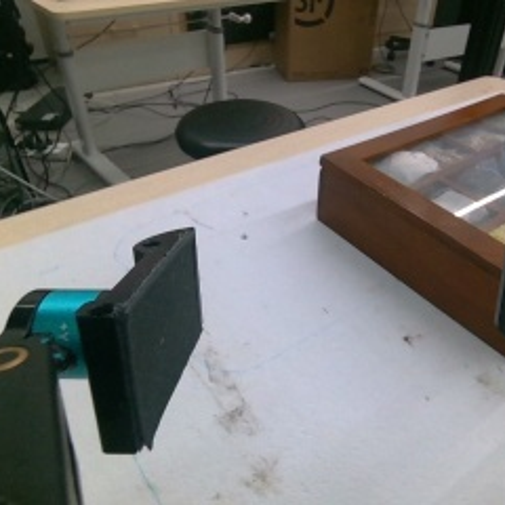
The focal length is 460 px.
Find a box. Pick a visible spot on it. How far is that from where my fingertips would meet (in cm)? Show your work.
Where the fingertips would meet: at (351, 278), depth ≈ 11.2 cm
Box: at (322, 45), depth ≈ 252.8 cm
Forward = object depth - fingertip depth = 252.8 - 11.2 = 241.6 cm
Right of the fingertips ≈ 7.5 cm
Down from the fingertips ≈ -115.0 cm
Total distance = √(forward² + right² + down²) = √(241.6² + 7.5² + (-115.0)²) = 267.7 cm
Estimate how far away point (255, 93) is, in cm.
244.1
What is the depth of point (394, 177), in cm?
35.9
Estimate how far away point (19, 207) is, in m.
1.413
